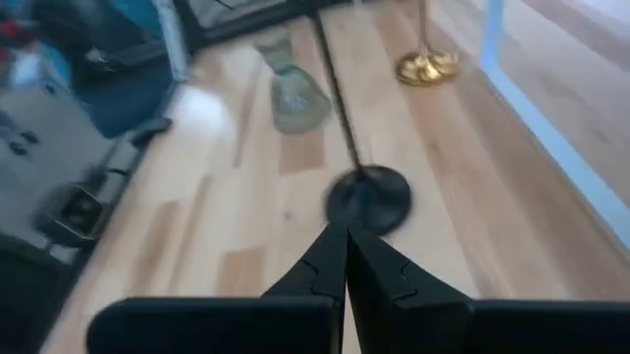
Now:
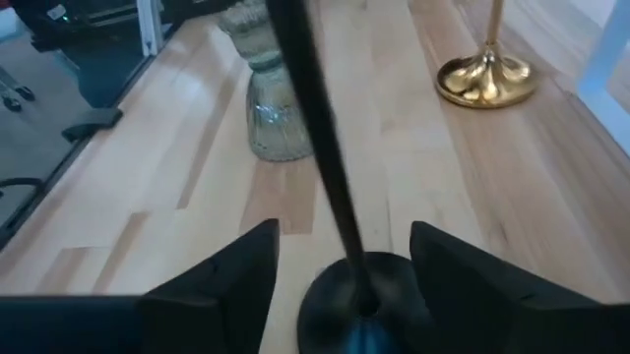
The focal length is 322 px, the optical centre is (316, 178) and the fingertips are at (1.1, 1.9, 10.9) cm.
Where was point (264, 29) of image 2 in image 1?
[283, 47]
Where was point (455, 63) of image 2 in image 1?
[406, 58]
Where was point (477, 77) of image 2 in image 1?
[421, 65]
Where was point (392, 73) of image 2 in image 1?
[366, 71]
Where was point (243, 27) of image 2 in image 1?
[272, 46]
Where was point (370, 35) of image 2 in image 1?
[350, 47]
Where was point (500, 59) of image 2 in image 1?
[432, 51]
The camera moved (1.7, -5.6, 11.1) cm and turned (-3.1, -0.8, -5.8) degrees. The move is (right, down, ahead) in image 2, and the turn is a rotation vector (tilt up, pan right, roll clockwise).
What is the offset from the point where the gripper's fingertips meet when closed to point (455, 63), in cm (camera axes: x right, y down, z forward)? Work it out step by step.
Match in image 1: (406, 58)
Lens distortion: small
Corrected for the turn = (406, 58) rotated by (3.1, 0.8, 5.8) degrees = (426, 47)
Disparity in x = 426 - 455 = -29 px
Pixels from centre = 426 - 316 = 110 px
Depth = (focal length * move right - pixels from centre * move ahead) / disparity = (322 * 1.7 - 110 * 11.1) / (-29) = (547.4 - 1221) / (-29) = -673.6 / (-29) = 23.2 cm
Right of the camera = (x - centre x) * depth / focal length = (455 - 316) * 23.2 / 322 = 10.0 cm
Down from the camera = (y - centre y) * depth / focal length = (63 - 178) * 23.2 / 322 = -8.3 cm
From the fingertips = (right, down, depth) - fingertips = (10.0, -8.3, 23.2) - (1.1, 1.9, 10.9) = (8.9, -10.2, 12.3) cm
Would closing now pinch that exact spot? no
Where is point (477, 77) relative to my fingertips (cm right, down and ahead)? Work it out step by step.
Match in image 1: (421, 65)
Lens distortion: small
Corrected for the turn = (421, 65) rotated by (3.1, 0.8, 5.8) degrees = (440, 56)
Disparity in x = 440 - 477 = -37 px
Pixels from centre = 440 - 316 = 124 px
Depth = (focal length * move right - pixels from centre * move ahead) / disparity = (322 * 1.7 - 124 * 11.1) / (-37) = (547.4 - 1376.4) / (-37) = -829 / (-37) = 22.4 cm
Right of the camera ~ 11.3 cm
Down from the camera ~ -7.2 cm
From the fingertips = (right, down, depth) - fingertips = (11.3, -7.2, 22.4) - (1.1, 1.9, 10.9) = (10.2, -9.1, 11.5) cm
Would closing now pinch that exact spot? no
